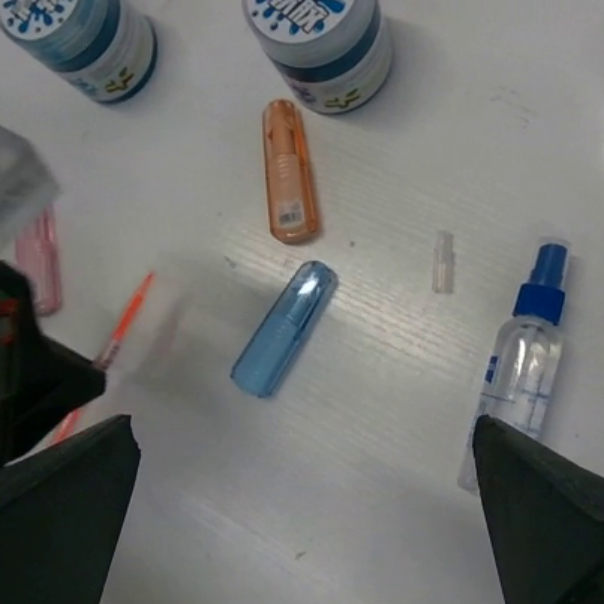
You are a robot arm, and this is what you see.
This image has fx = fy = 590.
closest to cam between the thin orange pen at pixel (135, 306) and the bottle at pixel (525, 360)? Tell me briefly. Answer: The bottle.
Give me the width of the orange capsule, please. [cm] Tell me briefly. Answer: Close to 2.5 centimeters.
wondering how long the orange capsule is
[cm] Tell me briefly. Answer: Looks like 8.7 centimeters.
